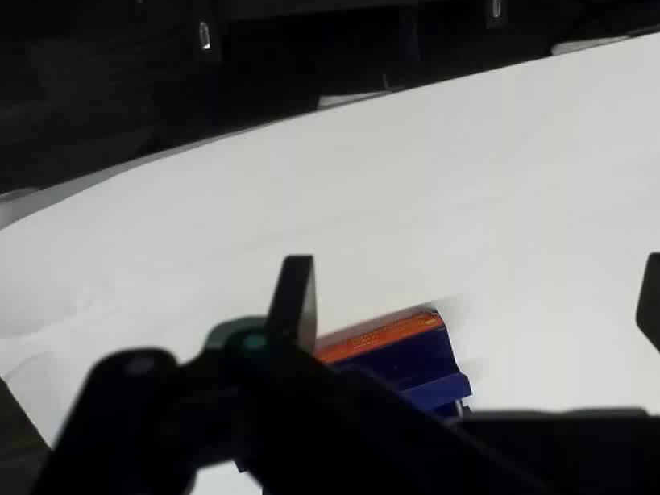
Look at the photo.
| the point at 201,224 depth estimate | 19in |
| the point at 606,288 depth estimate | 20in |
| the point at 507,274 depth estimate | 20in |
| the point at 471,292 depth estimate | 20in |
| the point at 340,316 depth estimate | 21in |
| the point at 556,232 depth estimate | 19in |
